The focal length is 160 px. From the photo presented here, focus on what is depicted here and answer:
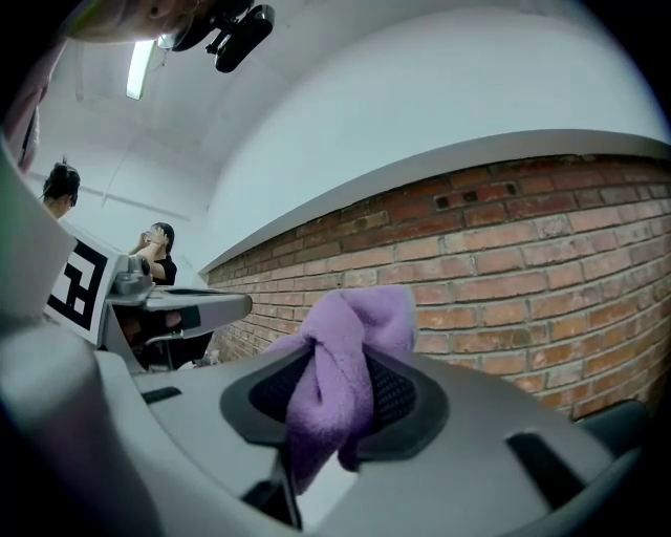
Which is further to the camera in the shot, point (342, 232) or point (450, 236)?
point (342, 232)

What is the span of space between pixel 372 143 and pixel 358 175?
0.106 meters

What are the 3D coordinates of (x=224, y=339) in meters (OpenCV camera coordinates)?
(-0.902, 0.601, 1.051)

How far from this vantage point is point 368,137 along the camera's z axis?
35.9 centimetres

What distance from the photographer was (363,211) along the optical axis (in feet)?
1.649

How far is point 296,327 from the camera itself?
1.938 feet

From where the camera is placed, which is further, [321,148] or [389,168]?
[321,148]

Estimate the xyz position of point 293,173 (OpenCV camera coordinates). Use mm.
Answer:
(-168, -350, 546)

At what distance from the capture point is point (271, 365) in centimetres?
6.8

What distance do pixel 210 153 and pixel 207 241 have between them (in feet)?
5.416

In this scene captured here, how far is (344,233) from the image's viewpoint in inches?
20.99

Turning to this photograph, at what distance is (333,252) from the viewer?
0.547 metres

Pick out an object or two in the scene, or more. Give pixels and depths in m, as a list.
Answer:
- cloth [346,362]: 0.089 m

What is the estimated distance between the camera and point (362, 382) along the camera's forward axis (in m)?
0.086

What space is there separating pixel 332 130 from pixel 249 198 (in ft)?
1.951

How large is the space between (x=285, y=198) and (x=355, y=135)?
1.036ft

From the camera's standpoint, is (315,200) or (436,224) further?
(315,200)

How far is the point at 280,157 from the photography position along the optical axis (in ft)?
2.157
